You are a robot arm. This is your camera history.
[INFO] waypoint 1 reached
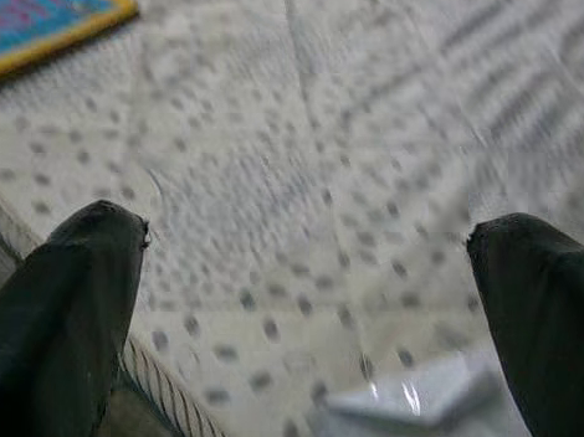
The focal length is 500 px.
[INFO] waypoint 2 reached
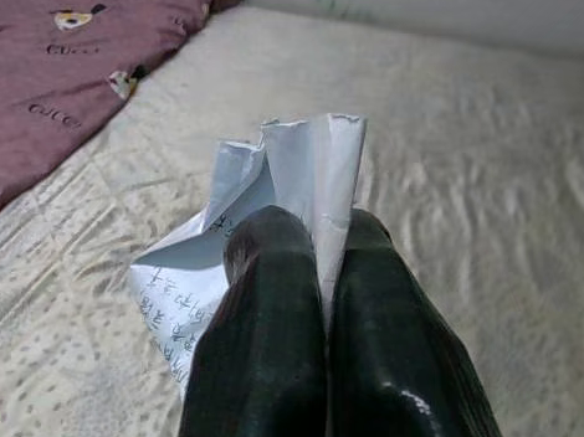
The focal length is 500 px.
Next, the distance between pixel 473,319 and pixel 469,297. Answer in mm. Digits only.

34

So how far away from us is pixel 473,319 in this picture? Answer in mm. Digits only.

594

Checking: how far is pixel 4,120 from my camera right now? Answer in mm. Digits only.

771

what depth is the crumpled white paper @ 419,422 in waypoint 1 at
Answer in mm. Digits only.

161

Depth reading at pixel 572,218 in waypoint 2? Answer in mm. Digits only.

762

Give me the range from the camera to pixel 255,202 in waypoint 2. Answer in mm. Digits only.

129

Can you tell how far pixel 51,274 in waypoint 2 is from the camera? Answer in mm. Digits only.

578

